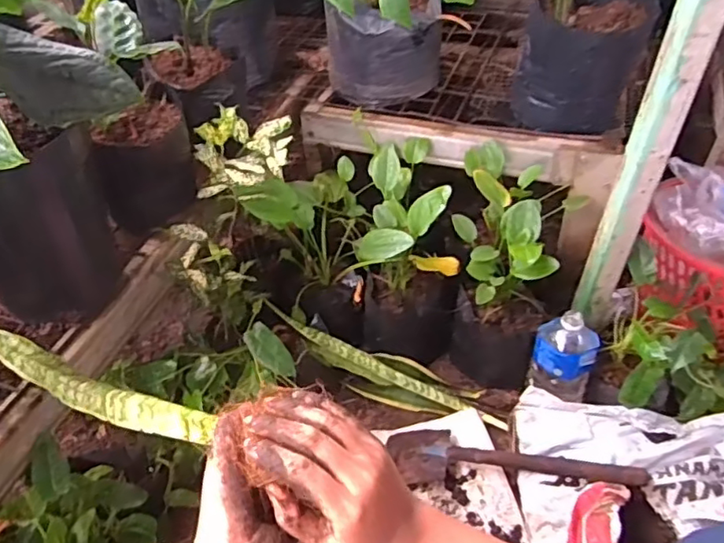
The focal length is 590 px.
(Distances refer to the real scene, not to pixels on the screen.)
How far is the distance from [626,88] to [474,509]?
31.81 inches

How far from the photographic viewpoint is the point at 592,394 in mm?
998

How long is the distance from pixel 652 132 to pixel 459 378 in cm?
53.0

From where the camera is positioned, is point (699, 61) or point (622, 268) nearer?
point (699, 61)

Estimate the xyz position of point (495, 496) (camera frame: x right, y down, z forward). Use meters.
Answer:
(0.206, 0.349, 0.932)

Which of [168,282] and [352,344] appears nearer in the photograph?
[168,282]

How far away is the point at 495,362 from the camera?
1060 millimetres

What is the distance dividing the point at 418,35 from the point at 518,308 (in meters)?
0.511

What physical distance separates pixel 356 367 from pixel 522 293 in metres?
0.317

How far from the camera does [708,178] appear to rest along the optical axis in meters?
1.025

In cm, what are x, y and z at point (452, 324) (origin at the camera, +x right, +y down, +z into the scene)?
(16.5, 9.7, 109.1)

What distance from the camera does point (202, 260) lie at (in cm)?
93.3

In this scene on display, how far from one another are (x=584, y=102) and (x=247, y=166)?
577 millimetres

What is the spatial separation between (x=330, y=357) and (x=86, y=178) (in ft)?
1.687

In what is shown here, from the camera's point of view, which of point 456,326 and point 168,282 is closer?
point 168,282

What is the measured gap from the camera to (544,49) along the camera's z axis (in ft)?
3.368

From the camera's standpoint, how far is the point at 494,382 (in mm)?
1076

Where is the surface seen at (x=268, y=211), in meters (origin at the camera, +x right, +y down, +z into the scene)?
(-0.154, -0.099, 0.965)

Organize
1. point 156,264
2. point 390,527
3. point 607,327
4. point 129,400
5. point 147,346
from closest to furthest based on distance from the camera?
point 390,527, point 129,400, point 156,264, point 607,327, point 147,346

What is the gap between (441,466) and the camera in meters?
0.948

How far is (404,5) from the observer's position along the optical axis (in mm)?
662

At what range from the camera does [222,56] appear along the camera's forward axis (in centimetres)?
101.9

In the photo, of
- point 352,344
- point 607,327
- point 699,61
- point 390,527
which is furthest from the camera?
point 352,344
